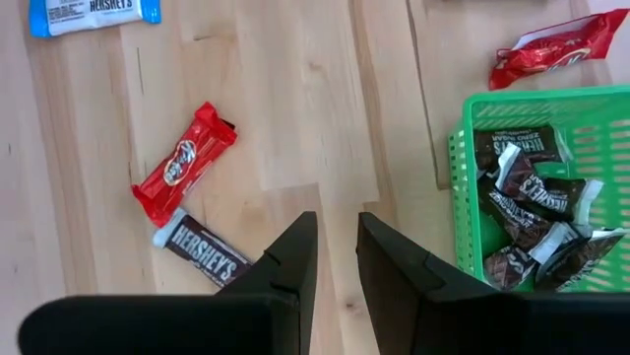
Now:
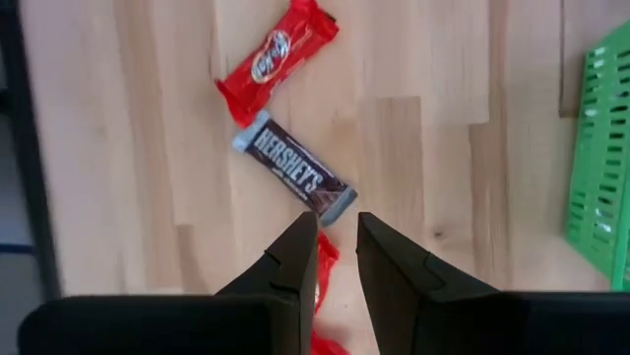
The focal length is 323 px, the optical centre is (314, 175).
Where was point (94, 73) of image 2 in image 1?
[21, 187]
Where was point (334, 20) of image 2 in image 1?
[233, 127]
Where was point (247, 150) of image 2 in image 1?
[166, 245]
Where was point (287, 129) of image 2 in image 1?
[203, 223]
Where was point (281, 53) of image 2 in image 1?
[187, 159]
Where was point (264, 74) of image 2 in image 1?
[175, 178]
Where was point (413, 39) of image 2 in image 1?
[305, 136]
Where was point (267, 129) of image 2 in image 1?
[182, 225]
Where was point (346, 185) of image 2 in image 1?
hidden
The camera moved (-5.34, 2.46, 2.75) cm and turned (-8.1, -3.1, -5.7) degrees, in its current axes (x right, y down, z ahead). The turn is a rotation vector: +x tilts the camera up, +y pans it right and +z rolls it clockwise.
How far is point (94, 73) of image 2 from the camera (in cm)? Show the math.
Match in image 1: (21, 187)
Lens distortion: small
Corrected for the turn = (21, 187) rotated by (8.1, 3.1, 5.7) degrees = (51, 114)
Parallax in x = 51 − 94 = -43 px
Pixels from centre = 51 − 314 = -263 px
Depth = (focal length × move right − pixels from centre × move ahead) / parallax = (323 × (-5.34) − (-263) × 2.75) / (-43) = (-1724.82 − (-723.25)) / (-43) = -1001.57 / (-43) = 23.3 cm
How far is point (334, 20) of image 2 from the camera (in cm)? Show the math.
Match in image 1: (233, 127)
Lens distortion: small
Corrected for the turn = (233, 127) rotated by (8.1, 3.1, 5.7) degrees = (257, 73)
Parallax in x = 257 − 334 = -77 px
Pixels from centre = 257 − 314 = -57 px
Depth = (focal length × move right − pixels from centre × move ahead) / parallax = (323 × (-5.34) − (-57) × 2.75) / (-77) = (-1724.82 − (-156.75)) / (-77) = -1568.07 / (-77) = 20.4 cm
